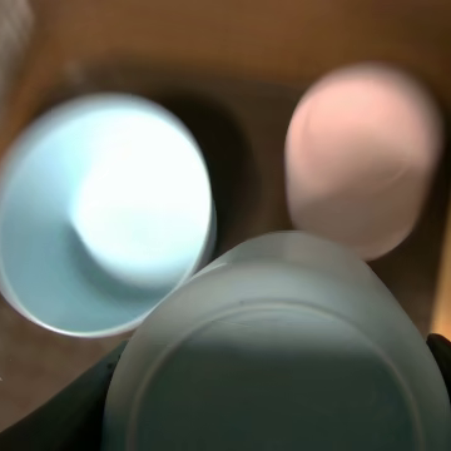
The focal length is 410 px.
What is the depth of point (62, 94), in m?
0.279
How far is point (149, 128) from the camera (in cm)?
23.2
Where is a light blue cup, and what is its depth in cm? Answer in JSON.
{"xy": [281, 338], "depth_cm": 7.1}
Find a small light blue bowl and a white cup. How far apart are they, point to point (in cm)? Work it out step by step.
Small light blue bowl: at (97, 214), depth ≈ 25.3 cm
White cup: at (365, 158), depth ≈ 15.1 cm
Offset across the image ≈ 14.9 cm
Depth offset = 25.3 − 15.1 = 10.2 cm
Distance = √(offset across the image² + depth offset²) = √(14.9² + 10.2²) = 18.1 cm
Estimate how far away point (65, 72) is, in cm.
28.3
